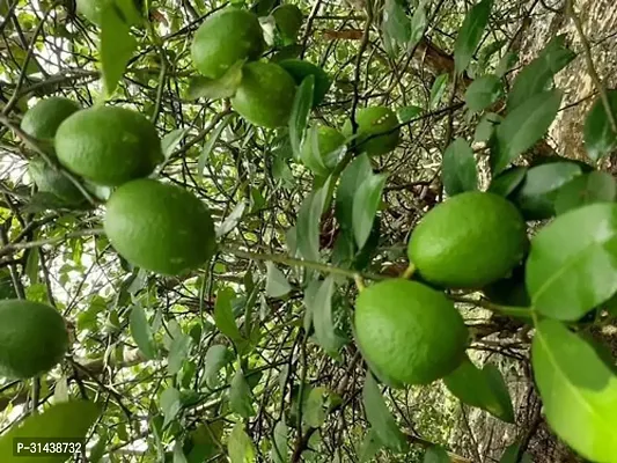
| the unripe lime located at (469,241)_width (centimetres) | 4.3 |
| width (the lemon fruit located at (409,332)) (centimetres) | 4.5 |
